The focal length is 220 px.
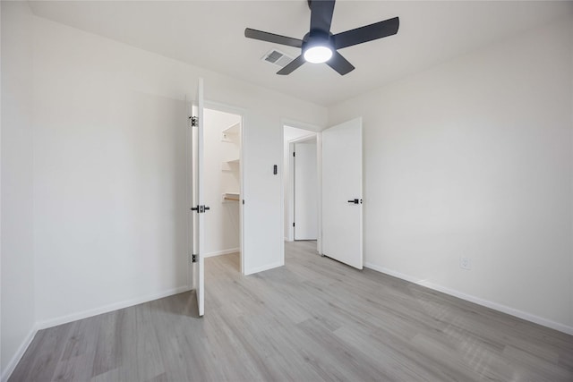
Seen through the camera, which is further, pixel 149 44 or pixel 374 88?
pixel 374 88

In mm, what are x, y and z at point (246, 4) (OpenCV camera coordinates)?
(-290, -1356, 1593)

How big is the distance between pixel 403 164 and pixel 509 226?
3.70ft

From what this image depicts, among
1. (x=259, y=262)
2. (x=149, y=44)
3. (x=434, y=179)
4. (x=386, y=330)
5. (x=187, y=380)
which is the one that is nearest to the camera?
(x=187, y=380)

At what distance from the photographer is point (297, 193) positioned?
15.3ft

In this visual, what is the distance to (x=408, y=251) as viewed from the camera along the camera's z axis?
8.63ft

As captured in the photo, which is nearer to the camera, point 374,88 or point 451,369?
point 451,369

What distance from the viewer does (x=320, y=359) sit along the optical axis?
1.43m

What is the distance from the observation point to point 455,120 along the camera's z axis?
7.40ft

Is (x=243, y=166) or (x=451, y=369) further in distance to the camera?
(x=243, y=166)

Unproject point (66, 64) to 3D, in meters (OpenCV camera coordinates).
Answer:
(-1.81, -1.04, 1.80)

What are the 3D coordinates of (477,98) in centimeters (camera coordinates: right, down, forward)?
(185, -89, 211)

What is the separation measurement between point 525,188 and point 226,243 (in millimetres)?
3680

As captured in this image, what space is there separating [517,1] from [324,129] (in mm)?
2333

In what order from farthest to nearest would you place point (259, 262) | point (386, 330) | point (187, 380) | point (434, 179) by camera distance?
point (259, 262), point (434, 179), point (386, 330), point (187, 380)

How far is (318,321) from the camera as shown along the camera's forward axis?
5.99 ft

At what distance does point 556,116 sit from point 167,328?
11.5 ft

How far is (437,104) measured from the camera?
2.39 metres

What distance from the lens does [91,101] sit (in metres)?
1.88

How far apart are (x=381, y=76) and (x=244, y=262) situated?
283 centimetres

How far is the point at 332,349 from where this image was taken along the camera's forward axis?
1516mm

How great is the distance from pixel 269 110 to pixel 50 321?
2965mm

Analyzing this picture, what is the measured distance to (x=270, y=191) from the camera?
2996mm
